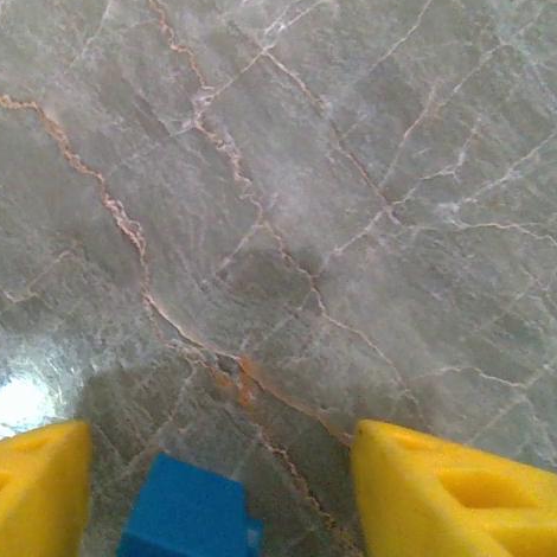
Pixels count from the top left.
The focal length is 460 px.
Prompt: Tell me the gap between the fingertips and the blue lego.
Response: I'd put it at 0.6 in.

